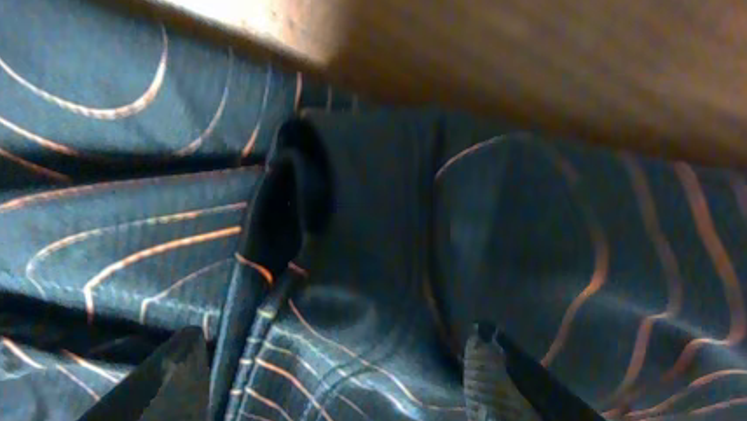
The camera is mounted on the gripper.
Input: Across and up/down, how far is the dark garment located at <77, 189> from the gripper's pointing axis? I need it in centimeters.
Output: Move 4.9 cm to the left and 2.1 cm up.
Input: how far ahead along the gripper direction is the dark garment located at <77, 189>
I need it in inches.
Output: Still 1.0 in.
